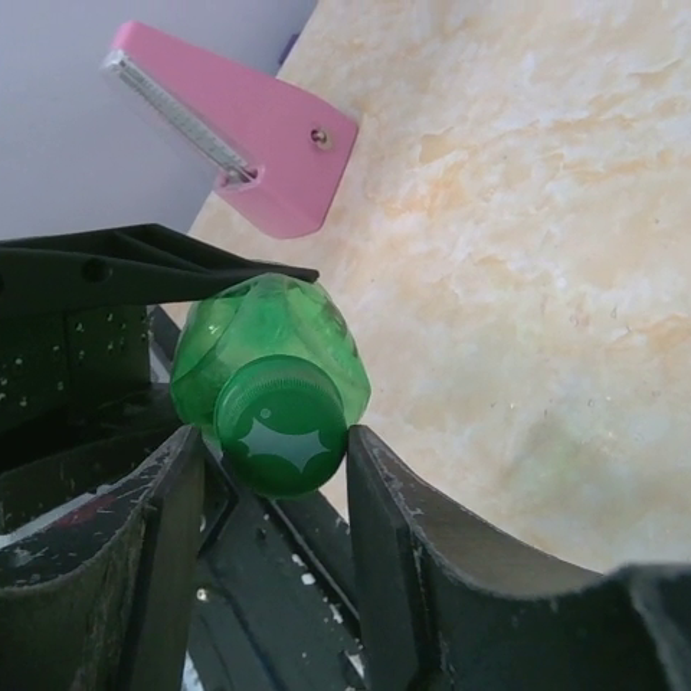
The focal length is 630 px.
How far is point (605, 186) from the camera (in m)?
0.331
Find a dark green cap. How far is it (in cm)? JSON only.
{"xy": [281, 425], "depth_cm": 14.0}
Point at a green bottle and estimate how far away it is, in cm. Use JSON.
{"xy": [268, 380], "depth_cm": 14.0}
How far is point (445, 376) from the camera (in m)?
0.365
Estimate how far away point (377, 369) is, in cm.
41.0
